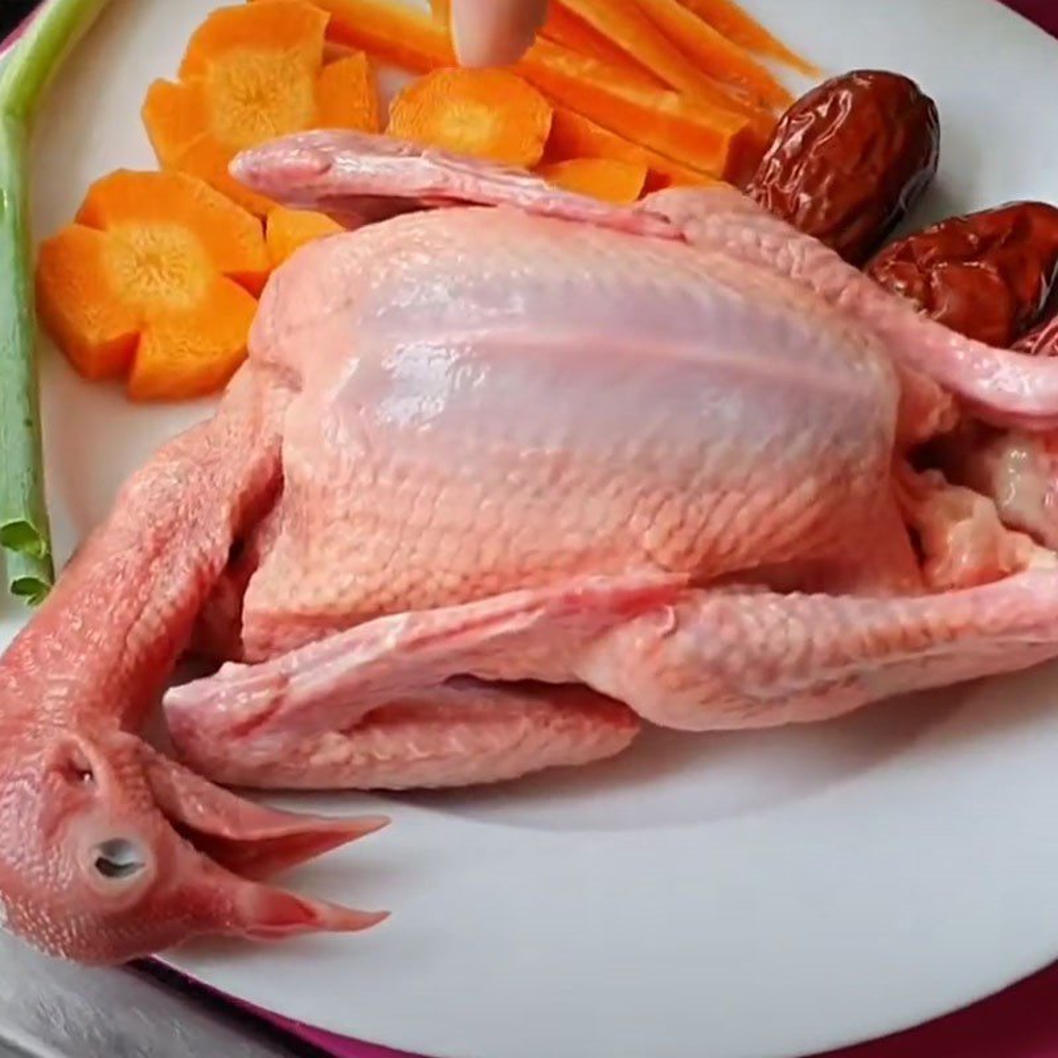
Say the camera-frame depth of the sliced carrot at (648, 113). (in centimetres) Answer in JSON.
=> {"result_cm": 45.0}
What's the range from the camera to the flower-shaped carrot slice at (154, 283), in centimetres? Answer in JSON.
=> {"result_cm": 42.4}
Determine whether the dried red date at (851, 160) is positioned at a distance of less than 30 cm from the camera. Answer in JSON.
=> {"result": false}
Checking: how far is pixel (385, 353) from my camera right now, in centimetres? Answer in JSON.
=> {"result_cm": 37.6}
